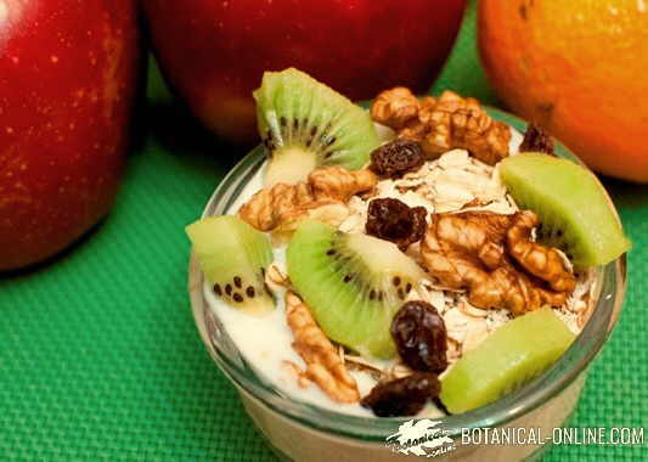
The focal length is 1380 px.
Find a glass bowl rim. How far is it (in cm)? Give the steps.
Location: (389, 424)
Edges: (196, 322), (597, 351)
Size in the image = sqrt((597 - 196)^2 + (351 - 322)^2) = 402 px
True size: about 7.8 cm
Distance = focal length * true size / size in the image = 1380 * 7.8 / 402 = 26.8 cm
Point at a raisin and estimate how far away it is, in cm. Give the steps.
Location: (403, 395)
Edges: (362, 405), (439, 383)
Size in the image = sqrt((439 - 362)^2 + (405 - 383)^2) = 80 px
True size: about 1.5 cm
Distance = focal length * true size / size in the image = 1380 * 1.5 / 80 = 25.9 cm
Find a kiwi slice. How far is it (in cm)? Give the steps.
Location: (351, 285)
Edges: (299, 225), (395, 353)
Size in the image = sqrt((395 - 299)^2 + (353 - 225)^2) = 160 px
True size: about 3.2 cm
Distance = focal length * true size / size in the image = 1380 * 3.2 / 160 = 27.6 cm
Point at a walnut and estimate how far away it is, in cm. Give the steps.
Location: (491, 262)
Edges: (426, 234), (570, 291)
Size in the image = sqrt((570 - 426)^2 + (291 - 234)^2) = 155 px
True size: about 3.1 cm
Distance = focal length * true size / size in the image = 1380 * 3.1 / 155 = 27.6 cm
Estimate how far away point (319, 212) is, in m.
0.291
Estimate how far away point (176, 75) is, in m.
0.361
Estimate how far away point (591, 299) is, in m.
0.280
